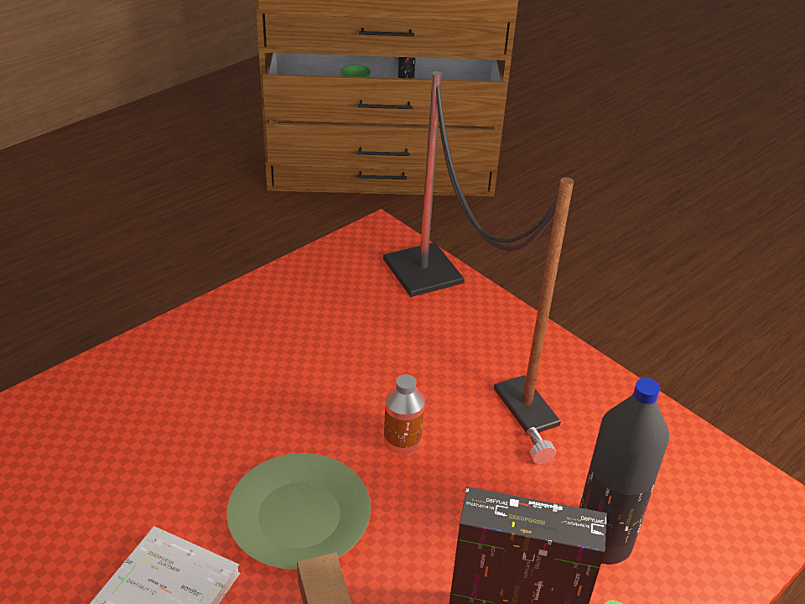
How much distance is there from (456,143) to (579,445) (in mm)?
1574

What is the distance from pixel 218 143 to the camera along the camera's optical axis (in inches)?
133.09

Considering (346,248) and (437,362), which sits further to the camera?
(346,248)

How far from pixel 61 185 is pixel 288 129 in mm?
847

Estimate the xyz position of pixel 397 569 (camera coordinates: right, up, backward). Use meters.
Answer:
(-0.006, -0.372, -1.305)

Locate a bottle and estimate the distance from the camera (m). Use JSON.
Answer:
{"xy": [626, 467], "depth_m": 1.195}

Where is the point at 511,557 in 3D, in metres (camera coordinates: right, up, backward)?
(0.130, -0.304, -1.114)

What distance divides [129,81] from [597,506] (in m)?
2.842

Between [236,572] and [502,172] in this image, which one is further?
[502,172]

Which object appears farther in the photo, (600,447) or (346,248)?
(346,248)

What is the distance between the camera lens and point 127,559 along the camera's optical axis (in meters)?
1.274

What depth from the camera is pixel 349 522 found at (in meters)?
1.350

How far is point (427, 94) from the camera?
2.773m

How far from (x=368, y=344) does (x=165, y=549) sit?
52.7cm

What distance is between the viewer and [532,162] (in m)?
3.368

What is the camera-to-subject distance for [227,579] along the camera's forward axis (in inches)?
49.50

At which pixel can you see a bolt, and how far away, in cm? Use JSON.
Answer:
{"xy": [540, 448], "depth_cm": 144.0}

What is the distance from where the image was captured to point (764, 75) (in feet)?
13.097

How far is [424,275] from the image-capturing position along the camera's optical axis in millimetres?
1792
